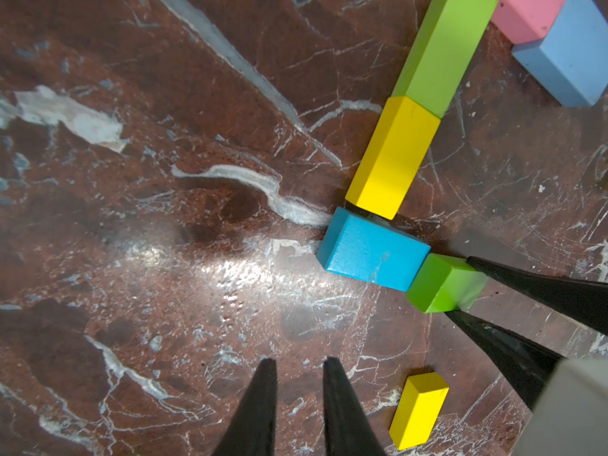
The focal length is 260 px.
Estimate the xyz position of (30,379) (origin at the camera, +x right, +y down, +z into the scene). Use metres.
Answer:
(-0.128, 0.066, 0.117)

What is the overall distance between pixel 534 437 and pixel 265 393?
70 millimetres

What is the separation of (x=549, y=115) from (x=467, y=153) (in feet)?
0.21

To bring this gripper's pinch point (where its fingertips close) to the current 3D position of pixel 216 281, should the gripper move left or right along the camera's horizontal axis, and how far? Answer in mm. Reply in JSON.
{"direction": "left", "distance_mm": 43}

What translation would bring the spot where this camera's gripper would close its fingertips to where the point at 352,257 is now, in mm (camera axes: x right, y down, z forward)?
(26, -36, 36)

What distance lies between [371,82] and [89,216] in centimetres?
13.4

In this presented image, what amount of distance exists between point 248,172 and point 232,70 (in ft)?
0.12

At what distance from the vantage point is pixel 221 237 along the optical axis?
0.401 ft

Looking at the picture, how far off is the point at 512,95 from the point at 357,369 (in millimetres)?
189

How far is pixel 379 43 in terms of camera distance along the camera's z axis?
115mm

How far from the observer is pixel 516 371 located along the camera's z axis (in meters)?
0.13

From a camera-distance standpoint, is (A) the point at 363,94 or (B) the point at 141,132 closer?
(B) the point at 141,132

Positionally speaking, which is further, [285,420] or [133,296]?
[285,420]

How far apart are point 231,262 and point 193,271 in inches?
0.72

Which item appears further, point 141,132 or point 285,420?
point 285,420

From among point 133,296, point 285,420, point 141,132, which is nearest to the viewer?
point 141,132

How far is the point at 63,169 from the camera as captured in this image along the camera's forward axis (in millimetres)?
95

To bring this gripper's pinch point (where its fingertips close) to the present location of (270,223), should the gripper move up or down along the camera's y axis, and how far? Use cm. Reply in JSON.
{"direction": "up", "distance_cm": 5.2}

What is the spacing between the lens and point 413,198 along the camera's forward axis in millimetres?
150

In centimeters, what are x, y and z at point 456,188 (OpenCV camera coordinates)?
(9.3, -2.3, 15.7)

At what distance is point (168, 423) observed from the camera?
15.0cm

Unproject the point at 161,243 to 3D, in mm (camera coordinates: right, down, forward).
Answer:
(-64, 7, 115)

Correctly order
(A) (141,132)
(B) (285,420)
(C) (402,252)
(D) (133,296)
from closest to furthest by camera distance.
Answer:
(A) (141,132)
(D) (133,296)
(C) (402,252)
(B) (285,420)

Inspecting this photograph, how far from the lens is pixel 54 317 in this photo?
0.11 meters

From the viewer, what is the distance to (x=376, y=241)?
0.13 meters

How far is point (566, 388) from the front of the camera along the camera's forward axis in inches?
2.42

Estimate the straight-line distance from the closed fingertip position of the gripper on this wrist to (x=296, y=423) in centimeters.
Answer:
12.2
